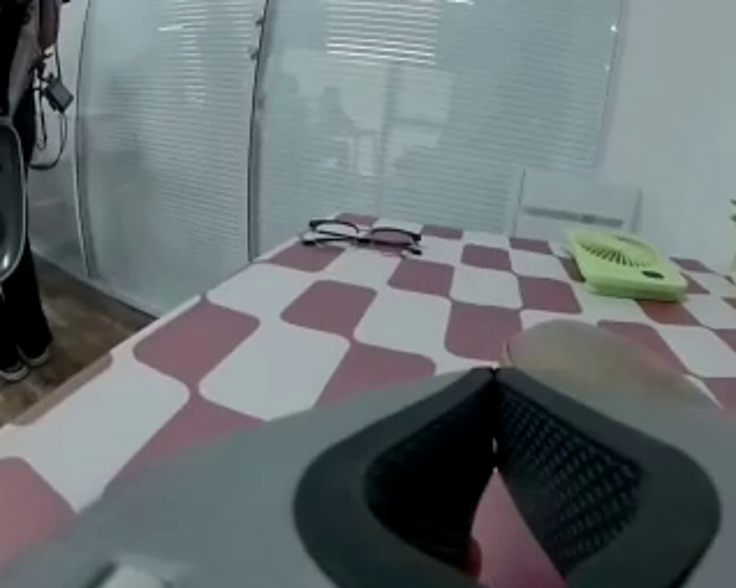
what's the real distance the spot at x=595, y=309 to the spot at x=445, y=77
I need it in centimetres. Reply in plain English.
Straight line: 78.9 centimetres.
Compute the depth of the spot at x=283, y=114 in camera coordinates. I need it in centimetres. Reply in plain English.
About 101.9 centimetres.
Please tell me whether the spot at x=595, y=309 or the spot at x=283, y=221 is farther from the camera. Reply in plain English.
The spot at x=283, y=221, by depth.
